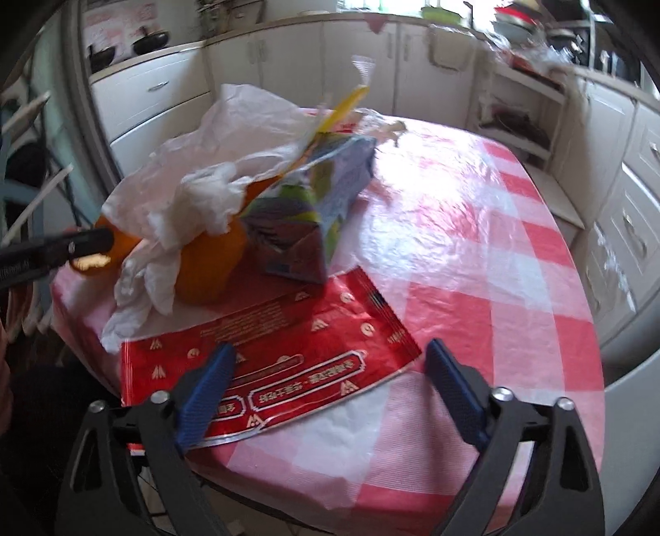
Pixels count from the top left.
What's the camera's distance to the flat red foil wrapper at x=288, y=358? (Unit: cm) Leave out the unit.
11.5
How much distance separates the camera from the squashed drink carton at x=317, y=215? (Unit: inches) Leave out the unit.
4.5
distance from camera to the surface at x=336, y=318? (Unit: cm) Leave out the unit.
13.1
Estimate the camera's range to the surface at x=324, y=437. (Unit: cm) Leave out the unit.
9.2
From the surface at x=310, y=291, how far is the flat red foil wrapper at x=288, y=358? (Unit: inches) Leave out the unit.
1.6
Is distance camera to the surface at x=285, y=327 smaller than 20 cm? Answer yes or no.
Yes
